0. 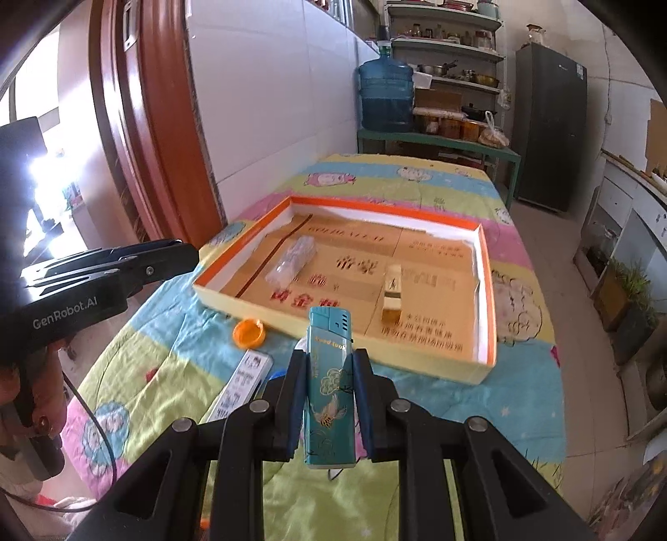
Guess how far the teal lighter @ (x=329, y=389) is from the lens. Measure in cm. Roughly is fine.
11

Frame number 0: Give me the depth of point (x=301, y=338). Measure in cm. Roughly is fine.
23

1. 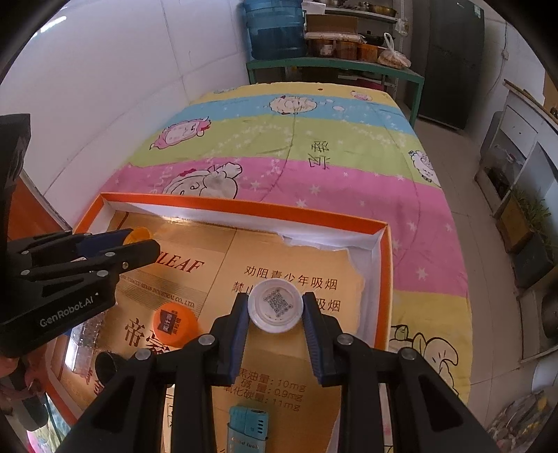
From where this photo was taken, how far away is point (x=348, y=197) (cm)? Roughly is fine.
19

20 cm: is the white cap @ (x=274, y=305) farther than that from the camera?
No

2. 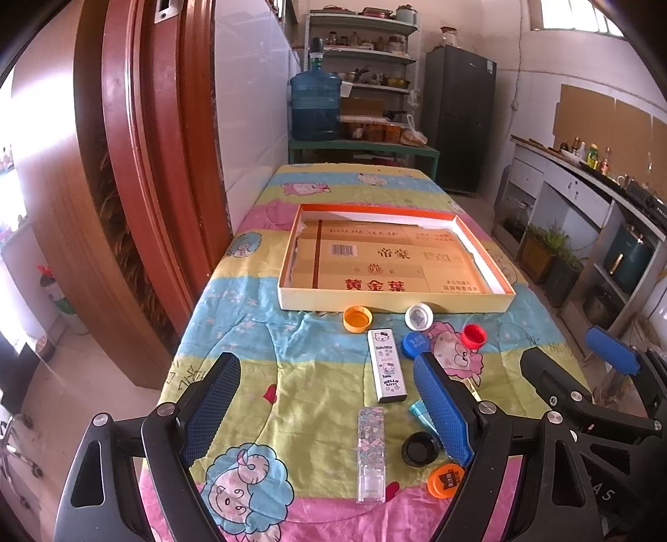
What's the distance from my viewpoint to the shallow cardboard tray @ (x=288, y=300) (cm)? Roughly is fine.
28

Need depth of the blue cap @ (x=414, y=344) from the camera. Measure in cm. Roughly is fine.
24

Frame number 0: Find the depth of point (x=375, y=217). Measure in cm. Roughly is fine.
37

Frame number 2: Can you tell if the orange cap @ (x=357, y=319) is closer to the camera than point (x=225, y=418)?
No

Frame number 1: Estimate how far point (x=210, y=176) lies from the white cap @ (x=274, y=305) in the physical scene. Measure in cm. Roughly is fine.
17

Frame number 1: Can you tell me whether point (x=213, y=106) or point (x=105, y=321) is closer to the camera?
point (x=105, y=321)

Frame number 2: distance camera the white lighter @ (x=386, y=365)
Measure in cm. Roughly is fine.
23

